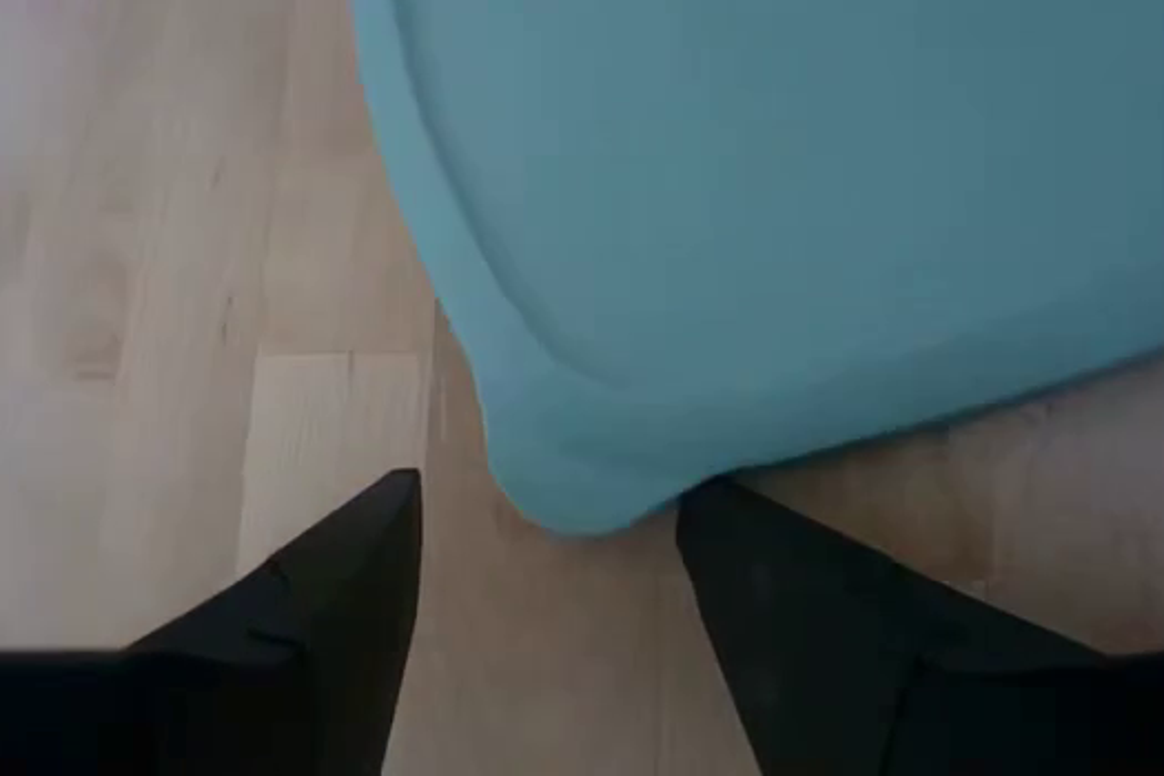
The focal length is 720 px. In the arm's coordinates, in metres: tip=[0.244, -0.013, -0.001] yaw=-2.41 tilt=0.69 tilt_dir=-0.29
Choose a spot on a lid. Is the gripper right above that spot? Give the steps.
Lid: at (588, 477)
Going straight down, the gripper lands at: (565, 508)
Error right in the picture: about 0.004 m
Error up in the picture: about 0.004 m
Picture right, in the arm's axes = (cos(yaw), sin(yaw)) = (cos(-2.41), sin(-2.41)) = (-0.744, -0.668)
Picture up, in the arm's axes = (-sin(yaw), cos(yaw)) = (0.668, -0.744)
Move = error right * picture right + error up * picture up = 0.004 * (-0.744, -0.668) + 0.004 * (0.668, -0.744) = (0.000, -0.006) m
Target = tip + move = (0.244, -0.013) + (0.000, -0.006) = (0.244, -0.019) m
Distance to move = sqrt(0.000^2 + (-0.006)^2) = 0.006 m
Lined up (within 0.02 m)? 0.006 < 0.02, so yes
